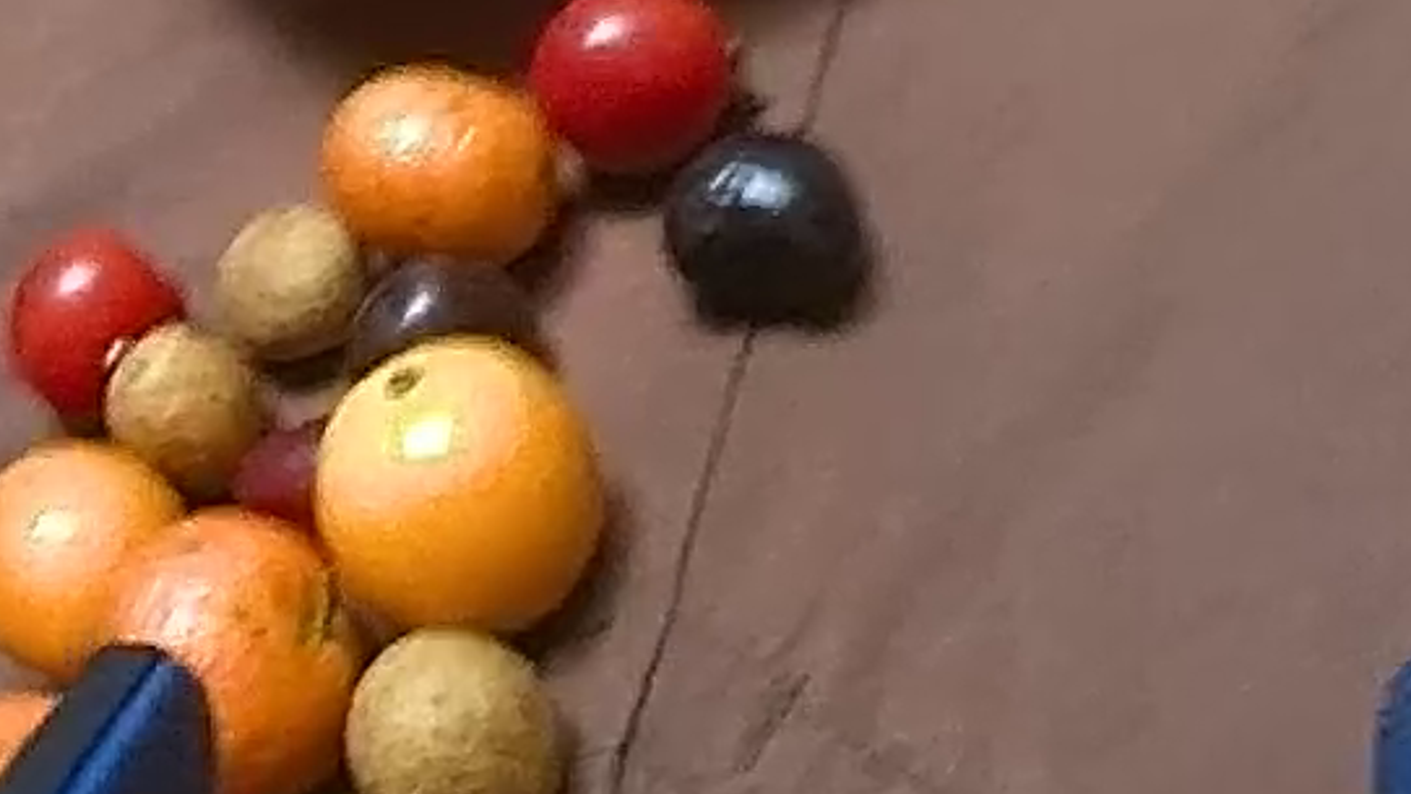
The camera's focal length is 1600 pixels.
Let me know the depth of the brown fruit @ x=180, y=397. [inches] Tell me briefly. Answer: The range from the camera to the brown fruit @ x=180, y=397 is 9.0 in.
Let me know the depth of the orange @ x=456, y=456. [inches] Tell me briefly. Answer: The range from the camera to the orange @ x=456, y=456 is 7.6 in.
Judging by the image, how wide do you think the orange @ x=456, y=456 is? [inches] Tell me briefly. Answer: A gripper closing on the orange @ x=456, y=456 needs an opening of about 1.4 in.
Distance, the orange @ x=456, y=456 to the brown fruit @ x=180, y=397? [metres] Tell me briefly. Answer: The distance separating the orange @ x=456, y=456 and the brown fruit @ x=180, y=397 is roughly 0.061 m.
